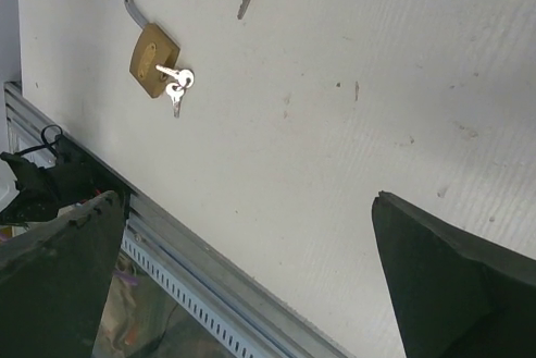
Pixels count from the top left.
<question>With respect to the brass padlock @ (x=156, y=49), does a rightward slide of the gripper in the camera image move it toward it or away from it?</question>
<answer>away from it</answer>
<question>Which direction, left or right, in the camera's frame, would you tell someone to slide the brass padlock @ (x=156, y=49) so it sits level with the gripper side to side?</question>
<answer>right</answer>
